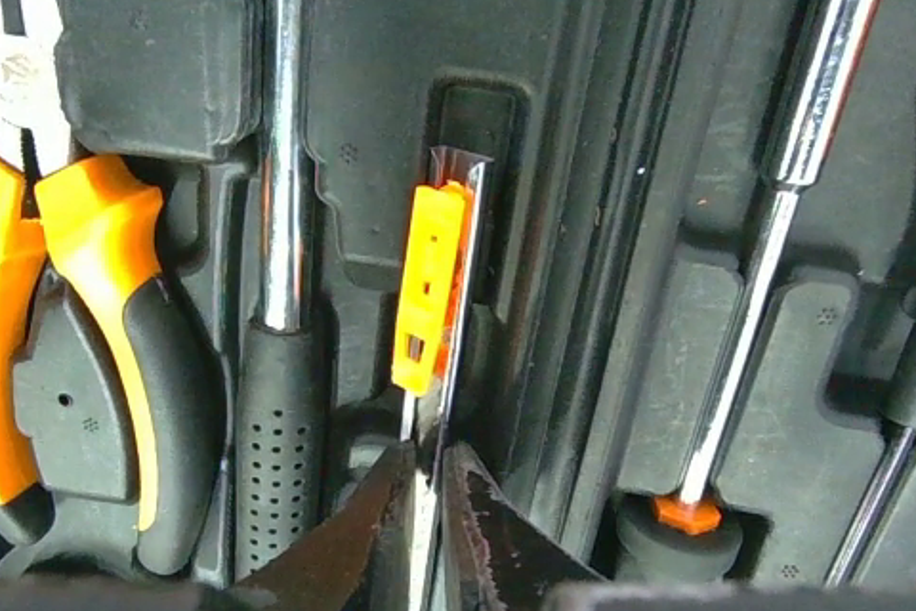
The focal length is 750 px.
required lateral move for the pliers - left
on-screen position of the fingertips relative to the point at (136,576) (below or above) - above
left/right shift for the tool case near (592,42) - 2.3 centimeters right
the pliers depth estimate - 13.4 centimeters
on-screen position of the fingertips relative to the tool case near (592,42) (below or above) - below
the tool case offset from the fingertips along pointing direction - 1.9 centimeters
